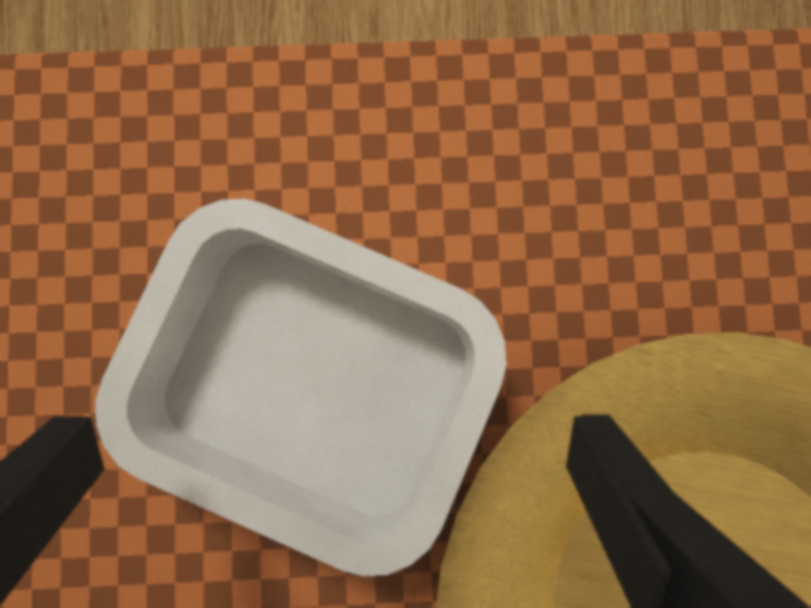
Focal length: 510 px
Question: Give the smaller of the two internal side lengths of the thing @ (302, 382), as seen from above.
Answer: 5.7 centimetres.

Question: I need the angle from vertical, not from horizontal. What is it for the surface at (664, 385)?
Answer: 73°.

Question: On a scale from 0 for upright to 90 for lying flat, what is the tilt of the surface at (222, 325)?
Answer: 90°.

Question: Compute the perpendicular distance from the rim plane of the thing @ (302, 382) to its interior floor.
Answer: 2.0 centimetres.

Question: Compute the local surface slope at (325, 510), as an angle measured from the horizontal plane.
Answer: 90°.

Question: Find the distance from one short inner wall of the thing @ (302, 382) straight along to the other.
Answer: 7.4 centimetres.

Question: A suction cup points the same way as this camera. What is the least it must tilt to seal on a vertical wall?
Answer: 85°.

